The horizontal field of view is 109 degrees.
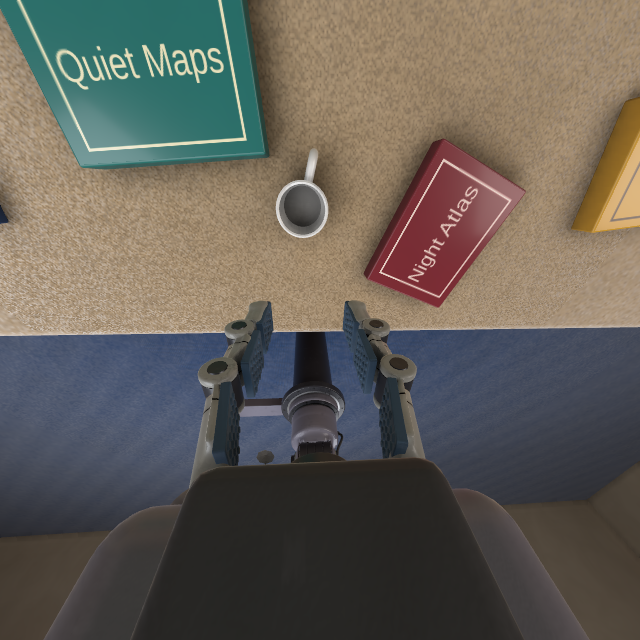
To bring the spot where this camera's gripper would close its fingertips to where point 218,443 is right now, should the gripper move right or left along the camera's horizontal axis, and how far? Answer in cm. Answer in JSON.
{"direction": "left", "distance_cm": 2.3}

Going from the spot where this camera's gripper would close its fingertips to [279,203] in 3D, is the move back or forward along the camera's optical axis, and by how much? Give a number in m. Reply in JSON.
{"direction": "forward", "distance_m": 0.142}

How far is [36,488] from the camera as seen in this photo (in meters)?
2.345

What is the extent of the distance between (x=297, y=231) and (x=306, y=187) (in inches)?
2.62

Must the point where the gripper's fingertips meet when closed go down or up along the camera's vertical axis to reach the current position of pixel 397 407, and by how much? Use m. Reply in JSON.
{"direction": "down", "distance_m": 0.024}

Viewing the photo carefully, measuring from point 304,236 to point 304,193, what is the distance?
73mm

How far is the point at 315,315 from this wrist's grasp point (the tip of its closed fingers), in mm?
296

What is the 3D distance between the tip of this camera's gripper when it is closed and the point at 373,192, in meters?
0.287

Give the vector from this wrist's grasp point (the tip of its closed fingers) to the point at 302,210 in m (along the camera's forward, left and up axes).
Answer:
(0.196, 0.019, 0.167)

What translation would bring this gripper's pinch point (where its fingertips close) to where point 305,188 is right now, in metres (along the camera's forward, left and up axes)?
(0.182, 0.014, 0.192)

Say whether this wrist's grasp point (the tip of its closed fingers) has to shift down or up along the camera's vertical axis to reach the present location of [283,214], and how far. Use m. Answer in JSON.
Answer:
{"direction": "up", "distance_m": 0.153}

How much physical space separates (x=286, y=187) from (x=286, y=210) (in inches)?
2.48

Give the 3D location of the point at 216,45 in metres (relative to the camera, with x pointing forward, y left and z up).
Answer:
(0.225, 0.102, 0.272)

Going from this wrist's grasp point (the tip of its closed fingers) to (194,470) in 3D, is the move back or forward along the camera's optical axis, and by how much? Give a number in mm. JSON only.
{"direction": "back", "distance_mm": 74}

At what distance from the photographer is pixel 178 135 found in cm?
25.8

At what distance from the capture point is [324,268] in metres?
0.389

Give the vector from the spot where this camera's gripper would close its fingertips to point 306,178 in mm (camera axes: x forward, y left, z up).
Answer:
(135, 9, 177)

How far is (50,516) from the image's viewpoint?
2.665 metres

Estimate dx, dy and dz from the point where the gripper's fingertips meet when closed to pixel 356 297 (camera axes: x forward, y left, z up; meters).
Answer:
(0.281, -0.074, 0.047)

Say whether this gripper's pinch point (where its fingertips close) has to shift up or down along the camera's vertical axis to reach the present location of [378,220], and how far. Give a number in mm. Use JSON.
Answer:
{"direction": "up", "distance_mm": 161}
